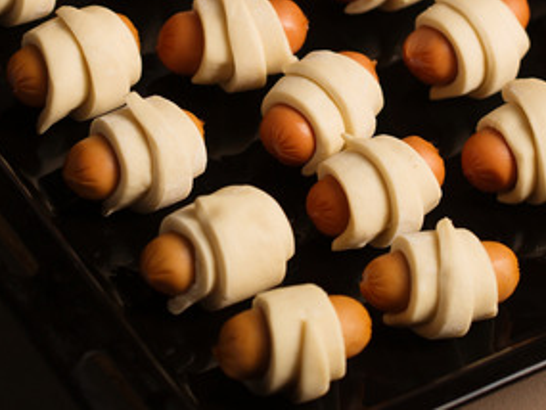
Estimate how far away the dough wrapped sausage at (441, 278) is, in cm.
99.5
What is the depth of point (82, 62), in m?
1.04
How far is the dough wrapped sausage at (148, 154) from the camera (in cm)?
102.4
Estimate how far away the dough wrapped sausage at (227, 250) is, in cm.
100.2
